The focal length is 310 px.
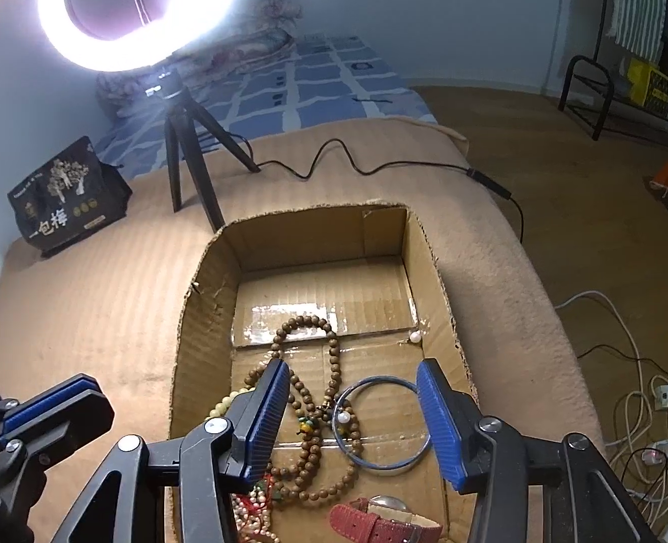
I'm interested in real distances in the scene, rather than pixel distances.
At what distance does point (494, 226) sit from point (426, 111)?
317 millimetres

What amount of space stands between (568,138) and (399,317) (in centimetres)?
140.5

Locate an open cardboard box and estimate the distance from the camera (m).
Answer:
[208,303], 0.230 m

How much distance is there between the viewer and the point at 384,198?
0.34 meters

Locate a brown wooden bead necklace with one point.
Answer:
(331,353)

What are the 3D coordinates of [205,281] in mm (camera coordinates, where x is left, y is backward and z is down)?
(102, -229, 7)

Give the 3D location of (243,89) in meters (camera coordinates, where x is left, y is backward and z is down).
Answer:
(0.256, -0.727, -0.502)

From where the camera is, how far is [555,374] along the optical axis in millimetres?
199

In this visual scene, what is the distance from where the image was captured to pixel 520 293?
0.25 m

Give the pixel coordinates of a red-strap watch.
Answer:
[385, 525]

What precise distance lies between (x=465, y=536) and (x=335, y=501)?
8.9 cm

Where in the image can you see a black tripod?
(193, 151)

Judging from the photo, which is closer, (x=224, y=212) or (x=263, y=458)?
(x=263, y=458)

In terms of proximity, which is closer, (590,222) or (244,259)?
(244,259)

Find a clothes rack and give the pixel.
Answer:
[608,95]

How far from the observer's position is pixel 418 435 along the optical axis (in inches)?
7.28

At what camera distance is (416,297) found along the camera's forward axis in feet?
0.79

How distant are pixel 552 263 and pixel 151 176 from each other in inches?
35.35

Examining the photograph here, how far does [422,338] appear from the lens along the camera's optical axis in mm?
224

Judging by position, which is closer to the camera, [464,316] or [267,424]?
[267,424]

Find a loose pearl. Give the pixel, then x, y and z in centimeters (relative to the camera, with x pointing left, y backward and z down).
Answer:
(415,337), at (-6.2, -22.7, 5.0)

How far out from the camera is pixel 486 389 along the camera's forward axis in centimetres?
20.3

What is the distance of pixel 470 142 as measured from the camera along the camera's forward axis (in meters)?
0.99
